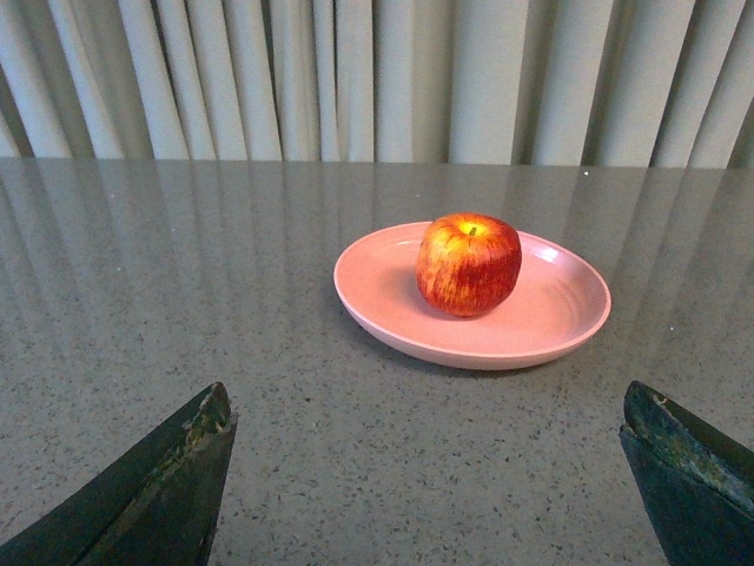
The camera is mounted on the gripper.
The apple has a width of 68mm.
